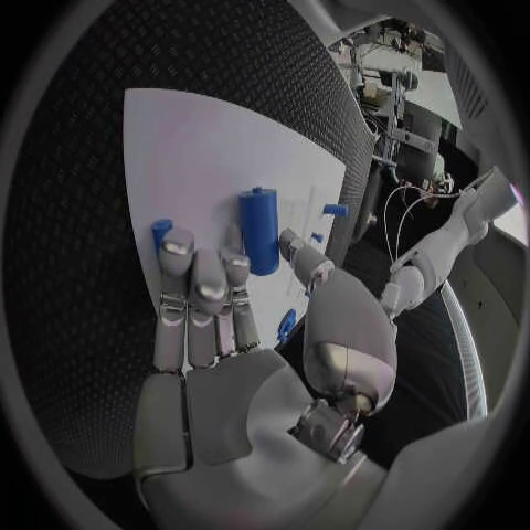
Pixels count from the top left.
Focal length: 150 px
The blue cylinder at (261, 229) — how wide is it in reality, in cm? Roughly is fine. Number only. 3
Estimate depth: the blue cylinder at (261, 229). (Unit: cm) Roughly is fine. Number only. 12
